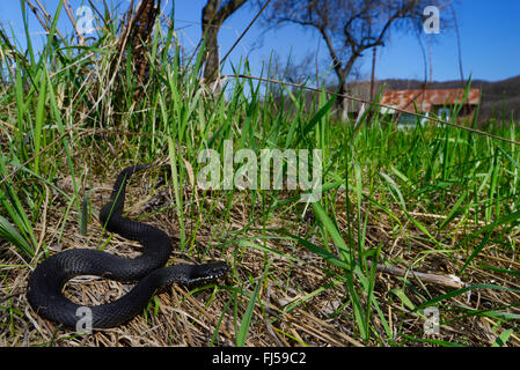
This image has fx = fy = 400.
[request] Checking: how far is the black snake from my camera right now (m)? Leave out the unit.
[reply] 0.502
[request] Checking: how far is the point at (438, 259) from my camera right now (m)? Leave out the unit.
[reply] 0.537
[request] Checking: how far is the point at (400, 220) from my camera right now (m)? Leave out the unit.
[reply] 0.605
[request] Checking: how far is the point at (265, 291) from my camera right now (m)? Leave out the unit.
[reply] 0.468
